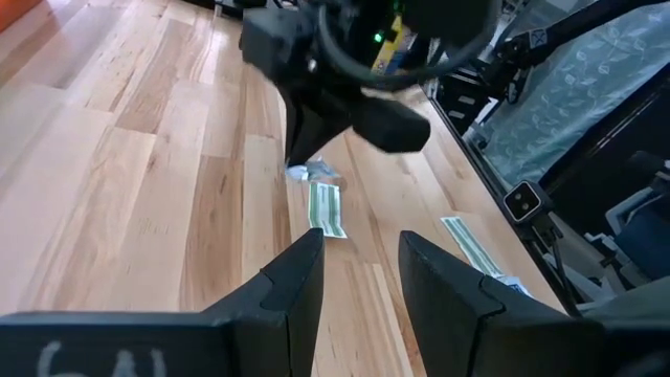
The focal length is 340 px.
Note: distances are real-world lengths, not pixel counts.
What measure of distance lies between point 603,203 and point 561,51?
953mm

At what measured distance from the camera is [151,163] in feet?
1.022

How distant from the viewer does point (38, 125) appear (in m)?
0.295

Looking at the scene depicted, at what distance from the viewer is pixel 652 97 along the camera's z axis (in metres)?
1.698

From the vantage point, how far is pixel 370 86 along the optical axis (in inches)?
9.53

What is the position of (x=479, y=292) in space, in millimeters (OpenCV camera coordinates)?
(28, 20, 67)

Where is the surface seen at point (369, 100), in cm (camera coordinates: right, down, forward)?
(2.3, -6.5, 24.2)

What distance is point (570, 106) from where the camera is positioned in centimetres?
202.9

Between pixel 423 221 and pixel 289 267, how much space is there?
343 mm

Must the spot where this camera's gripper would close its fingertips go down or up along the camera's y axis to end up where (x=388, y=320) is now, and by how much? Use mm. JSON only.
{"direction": "down", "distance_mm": 91}

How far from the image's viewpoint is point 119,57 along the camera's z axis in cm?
40.7

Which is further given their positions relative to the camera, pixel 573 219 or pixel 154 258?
pixel 573 219

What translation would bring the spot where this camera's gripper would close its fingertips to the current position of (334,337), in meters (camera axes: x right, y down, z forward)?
(-0.012, 0.093, 0.150)

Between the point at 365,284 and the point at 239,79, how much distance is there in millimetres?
335

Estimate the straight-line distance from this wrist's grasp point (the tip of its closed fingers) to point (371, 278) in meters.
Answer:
0.213

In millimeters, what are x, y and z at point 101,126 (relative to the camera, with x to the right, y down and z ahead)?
(-226, -62, 321)

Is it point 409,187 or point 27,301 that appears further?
point 409,187

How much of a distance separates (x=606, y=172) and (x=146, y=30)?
2316 millimetres

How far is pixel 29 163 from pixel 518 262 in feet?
1.642

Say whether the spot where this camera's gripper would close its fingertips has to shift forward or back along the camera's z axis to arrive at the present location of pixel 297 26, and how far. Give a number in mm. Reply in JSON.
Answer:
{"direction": "forward", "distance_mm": 111}

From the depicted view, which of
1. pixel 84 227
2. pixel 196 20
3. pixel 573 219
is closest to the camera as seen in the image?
pixel 84 227

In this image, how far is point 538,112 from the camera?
2226 mm

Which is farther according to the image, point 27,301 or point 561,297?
point 561,297

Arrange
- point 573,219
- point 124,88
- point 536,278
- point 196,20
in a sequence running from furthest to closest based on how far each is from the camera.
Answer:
point 573,219 → point 196,20 → point 536,278 → point 124,88

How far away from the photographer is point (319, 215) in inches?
13.60

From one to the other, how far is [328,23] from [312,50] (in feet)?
0.079

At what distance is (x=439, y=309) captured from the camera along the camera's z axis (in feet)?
0.251
